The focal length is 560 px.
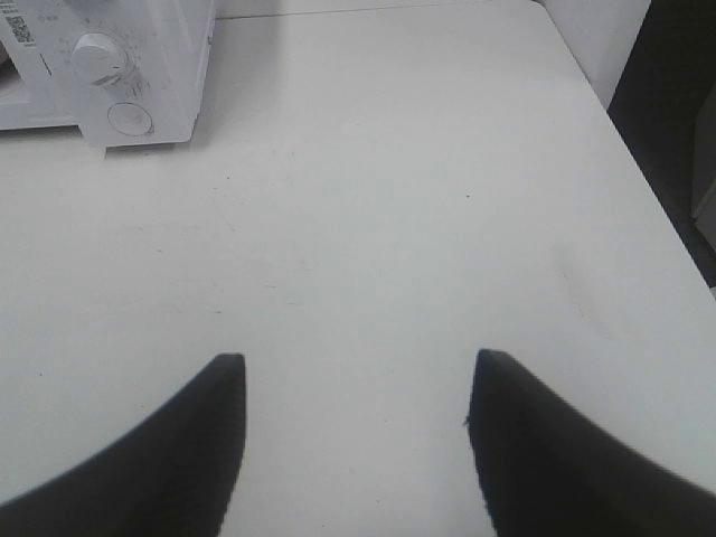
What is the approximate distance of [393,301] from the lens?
41.8cm

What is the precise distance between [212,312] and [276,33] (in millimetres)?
384

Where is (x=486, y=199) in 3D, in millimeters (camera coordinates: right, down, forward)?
(110, -41, 481)

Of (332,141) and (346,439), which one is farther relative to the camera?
(332,141)

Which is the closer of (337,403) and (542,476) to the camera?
(542,476)

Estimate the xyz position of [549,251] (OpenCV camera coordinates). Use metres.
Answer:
(0.151, 0.003, 0.444)

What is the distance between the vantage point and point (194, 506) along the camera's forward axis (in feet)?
0.279

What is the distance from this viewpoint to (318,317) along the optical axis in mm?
411

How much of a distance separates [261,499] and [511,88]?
45.1 centimetres

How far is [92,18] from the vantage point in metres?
0.418

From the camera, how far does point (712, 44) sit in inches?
83.20

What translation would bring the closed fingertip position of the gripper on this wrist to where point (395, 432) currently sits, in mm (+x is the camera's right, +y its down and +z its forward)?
(23, 86, 236)

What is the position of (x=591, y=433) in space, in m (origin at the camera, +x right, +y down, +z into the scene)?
(0.035, 0.028, 0.086)

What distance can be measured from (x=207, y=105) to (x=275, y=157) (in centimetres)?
11.1

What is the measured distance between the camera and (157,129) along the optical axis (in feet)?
1.638

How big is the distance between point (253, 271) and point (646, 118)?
1.805 metres

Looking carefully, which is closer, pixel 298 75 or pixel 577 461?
pixel 577 461

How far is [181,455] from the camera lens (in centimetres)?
7.9

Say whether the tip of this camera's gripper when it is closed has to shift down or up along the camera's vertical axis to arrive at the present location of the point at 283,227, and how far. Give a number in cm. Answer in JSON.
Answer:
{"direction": "up", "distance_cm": 4.8}

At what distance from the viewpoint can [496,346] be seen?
39.3cm

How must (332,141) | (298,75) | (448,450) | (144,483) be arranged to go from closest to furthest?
(144,483)
(448,450)
(332,141)
(298,75)

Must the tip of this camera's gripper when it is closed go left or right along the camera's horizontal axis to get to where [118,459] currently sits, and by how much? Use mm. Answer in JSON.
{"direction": "left", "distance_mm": 33}

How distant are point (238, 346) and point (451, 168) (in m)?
0.246

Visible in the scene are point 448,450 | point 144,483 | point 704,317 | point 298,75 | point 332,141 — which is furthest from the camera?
point 298,75

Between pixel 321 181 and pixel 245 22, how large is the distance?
28.7cm

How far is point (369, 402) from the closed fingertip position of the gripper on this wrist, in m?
0.259

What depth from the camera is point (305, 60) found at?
619 millimetres
